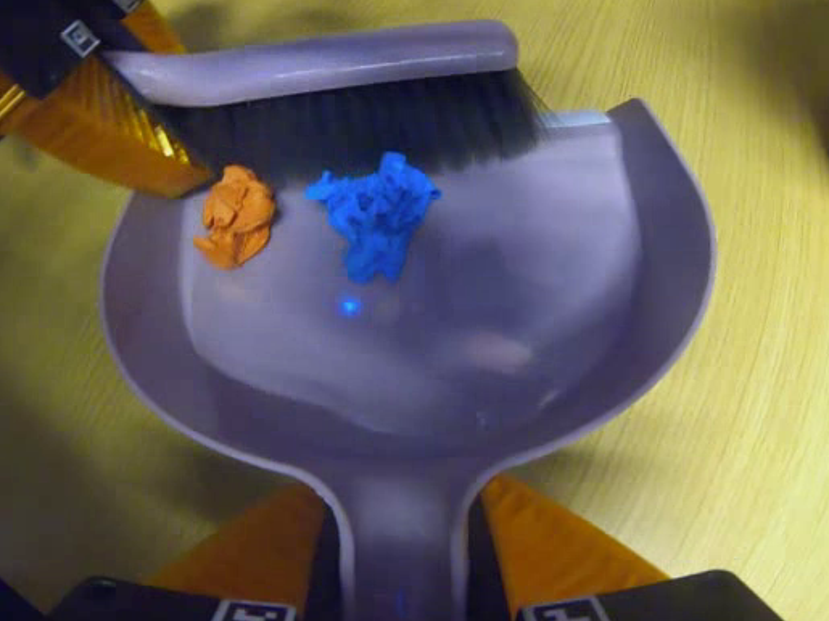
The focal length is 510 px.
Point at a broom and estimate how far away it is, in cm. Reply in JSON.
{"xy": [335, 69], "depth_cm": 15.3}
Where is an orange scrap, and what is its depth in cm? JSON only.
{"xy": [239, 217], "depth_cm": 18.7}
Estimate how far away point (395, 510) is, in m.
0.11
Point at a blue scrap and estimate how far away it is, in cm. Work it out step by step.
Position in the image: (375, 214)
Edges: (341, 236), (436, 188)
Span in pixels = √((436 − 341)² + (236 − 188)²) = 106 px
Actual span ≈ 4.0 cm
Distance from the camera = focal length × actual span ÷ span in pixels = 510 × 4.0 ÷ 106 = 19.2 cm
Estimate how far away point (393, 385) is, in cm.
16.7
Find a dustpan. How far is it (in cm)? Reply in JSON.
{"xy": [416, 366], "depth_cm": 16.9}
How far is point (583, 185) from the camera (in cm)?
18.5
